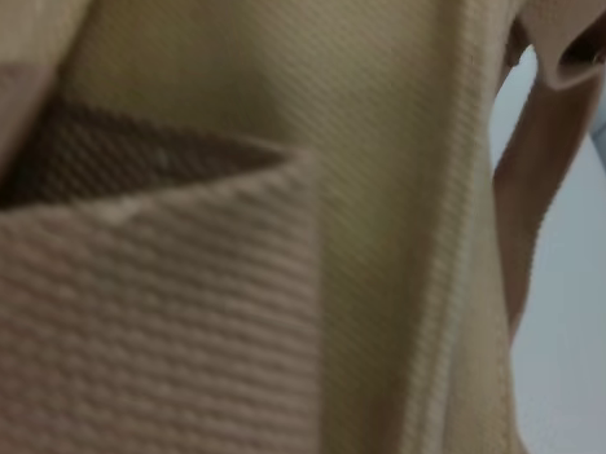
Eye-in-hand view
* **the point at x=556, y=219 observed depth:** 476 mm
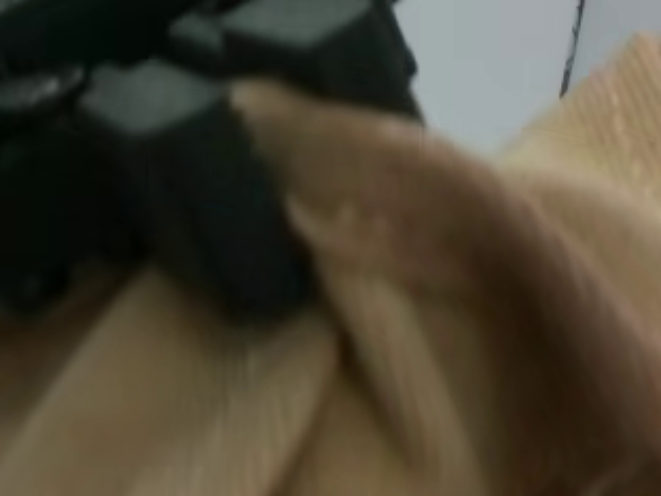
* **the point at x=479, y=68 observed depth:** 797 mm
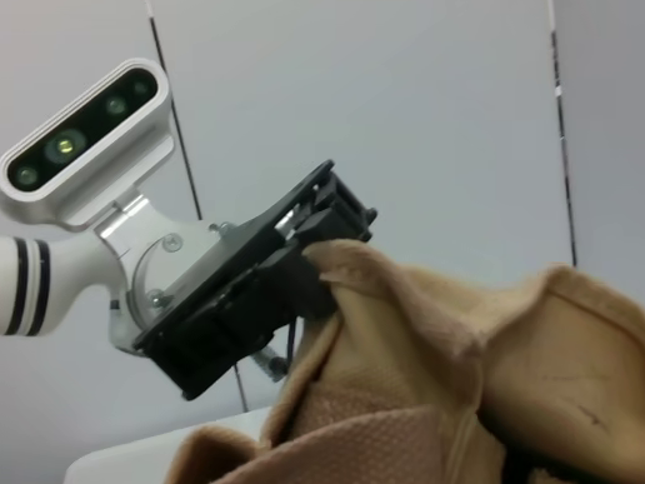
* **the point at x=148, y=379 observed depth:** 798 mm
